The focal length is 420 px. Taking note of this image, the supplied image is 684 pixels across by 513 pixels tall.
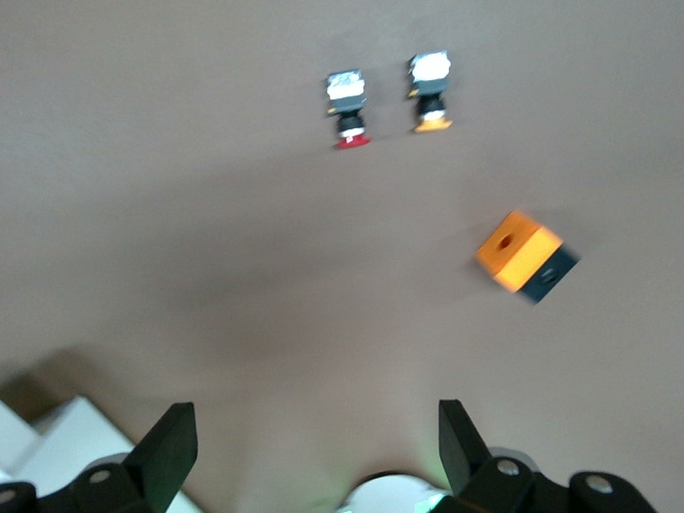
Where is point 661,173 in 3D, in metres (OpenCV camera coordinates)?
(0.382, -0.102, 0.495)

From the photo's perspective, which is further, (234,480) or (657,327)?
(234,480)

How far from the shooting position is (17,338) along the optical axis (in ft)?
1.83

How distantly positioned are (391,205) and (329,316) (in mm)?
171

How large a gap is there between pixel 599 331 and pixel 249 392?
0.51 meters

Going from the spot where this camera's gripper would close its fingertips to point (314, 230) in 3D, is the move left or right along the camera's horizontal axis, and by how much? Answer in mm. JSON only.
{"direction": "left", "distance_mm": 26}

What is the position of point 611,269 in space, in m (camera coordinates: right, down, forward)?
(0.352, 0.015, 0.541)

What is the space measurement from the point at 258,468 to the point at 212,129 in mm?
518

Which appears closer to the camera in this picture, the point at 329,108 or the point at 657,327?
the point at 329,108

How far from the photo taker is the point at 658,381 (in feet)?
2.00

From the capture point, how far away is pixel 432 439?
25.38 inches

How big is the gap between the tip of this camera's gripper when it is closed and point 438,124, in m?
0.36

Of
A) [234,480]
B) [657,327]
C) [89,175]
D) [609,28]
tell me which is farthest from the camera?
[234,480]

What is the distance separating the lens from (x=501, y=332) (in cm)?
57.4

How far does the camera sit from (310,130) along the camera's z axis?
468mm

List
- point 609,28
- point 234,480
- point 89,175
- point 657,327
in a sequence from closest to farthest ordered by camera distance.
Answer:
point 609,28 → point 89,175 → point 657,327 → point 234,480

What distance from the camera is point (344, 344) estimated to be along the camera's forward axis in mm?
574

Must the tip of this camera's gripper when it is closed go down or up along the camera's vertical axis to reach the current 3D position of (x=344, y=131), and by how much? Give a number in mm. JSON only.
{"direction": "up", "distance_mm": 195}

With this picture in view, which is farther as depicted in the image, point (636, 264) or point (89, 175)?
point (636, 264)

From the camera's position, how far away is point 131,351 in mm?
569

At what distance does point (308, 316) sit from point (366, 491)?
312 mm

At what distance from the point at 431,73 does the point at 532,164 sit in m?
0.17

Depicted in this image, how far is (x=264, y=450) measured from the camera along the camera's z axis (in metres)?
0.64

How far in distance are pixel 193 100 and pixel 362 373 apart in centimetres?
41.4

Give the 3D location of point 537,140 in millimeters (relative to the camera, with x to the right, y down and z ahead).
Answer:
(223, -137, 477)

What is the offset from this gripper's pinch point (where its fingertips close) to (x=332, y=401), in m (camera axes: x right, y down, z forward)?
(-0.007, 0.152, 0.447)

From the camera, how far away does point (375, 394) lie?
608mm
